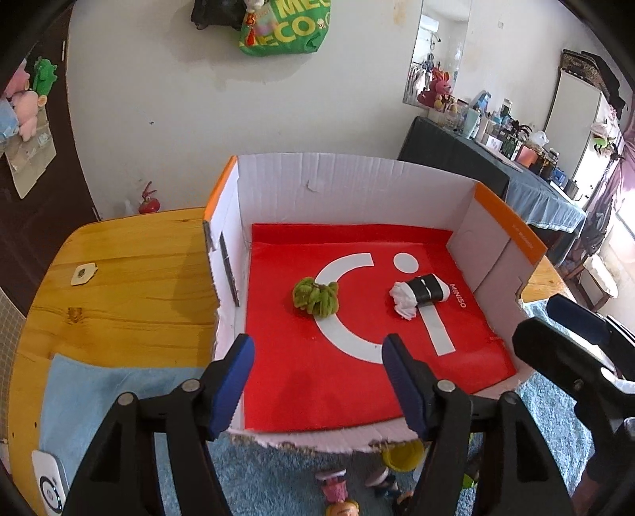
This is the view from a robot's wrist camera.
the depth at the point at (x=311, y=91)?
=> 0.862 m
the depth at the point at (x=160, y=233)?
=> 0.282 m
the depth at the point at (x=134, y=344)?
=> 0.178 m
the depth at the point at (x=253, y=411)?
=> 0.152 m
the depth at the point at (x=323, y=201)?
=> 0.246 m
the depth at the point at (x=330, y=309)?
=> 0.203 m
